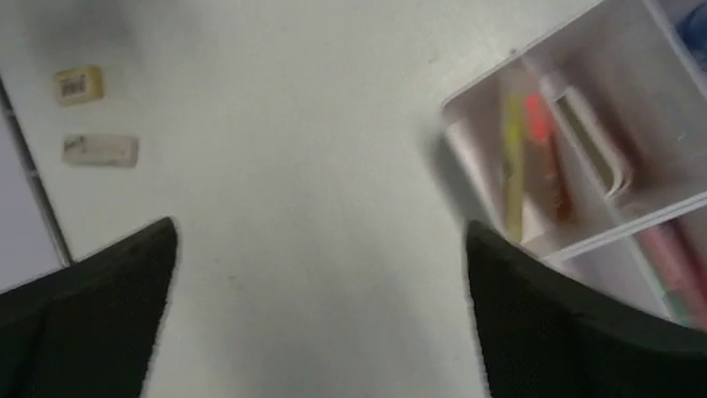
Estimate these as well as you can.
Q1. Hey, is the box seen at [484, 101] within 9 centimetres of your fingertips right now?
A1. No

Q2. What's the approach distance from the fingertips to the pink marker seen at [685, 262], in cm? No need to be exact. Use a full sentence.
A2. The approach-axis offset between the TCP and the pink marker seen at [685, 262] is 7 centimetres.

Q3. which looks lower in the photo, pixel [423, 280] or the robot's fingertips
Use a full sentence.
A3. In the photo, pixel [423, 280] appears lower than the robot's fingertips.

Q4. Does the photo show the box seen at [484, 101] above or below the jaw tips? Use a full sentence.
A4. In the photo, the box seen at [484, 101] is above the jaw tips.

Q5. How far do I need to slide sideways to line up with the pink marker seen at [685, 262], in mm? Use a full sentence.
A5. The sideways correction needed to align the end effector with the pink marker seen at [685, 262] is 200 millimetres right.

